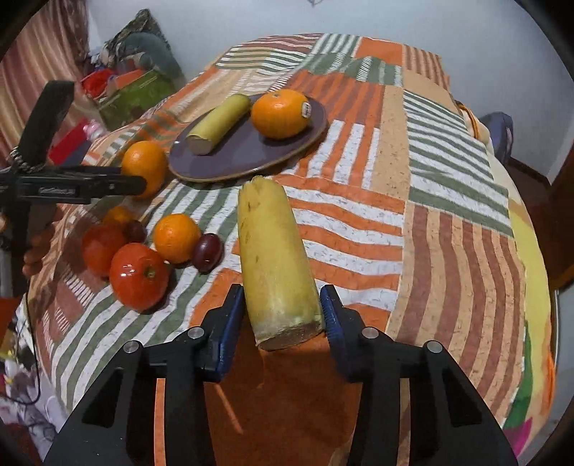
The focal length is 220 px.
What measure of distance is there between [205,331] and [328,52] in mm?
562

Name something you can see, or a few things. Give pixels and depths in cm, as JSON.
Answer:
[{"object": "patchwork cloth", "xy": [377, 215], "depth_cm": 15.8}]

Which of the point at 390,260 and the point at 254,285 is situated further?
the point at 390,260

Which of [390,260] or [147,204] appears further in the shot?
[147,204]

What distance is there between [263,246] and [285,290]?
1.00 inches

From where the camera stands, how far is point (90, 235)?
14.1 centimetres

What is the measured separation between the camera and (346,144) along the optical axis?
0.657ft

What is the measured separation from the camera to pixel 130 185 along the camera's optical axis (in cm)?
16.6

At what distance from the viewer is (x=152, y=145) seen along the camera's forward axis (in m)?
0.199

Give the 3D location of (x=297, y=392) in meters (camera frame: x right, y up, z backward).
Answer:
(0.009, -0.080, -0.094)

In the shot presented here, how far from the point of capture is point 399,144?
0.193m

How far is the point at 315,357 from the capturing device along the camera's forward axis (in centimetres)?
10.4

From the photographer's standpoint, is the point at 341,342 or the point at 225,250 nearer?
the point at 341,342

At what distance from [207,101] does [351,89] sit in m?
0.259

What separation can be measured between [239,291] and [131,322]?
0.096 metres

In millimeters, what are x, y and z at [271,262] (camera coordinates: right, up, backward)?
(-4, -12, -102)

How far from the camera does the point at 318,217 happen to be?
0.158 meters

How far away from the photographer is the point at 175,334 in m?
0.118
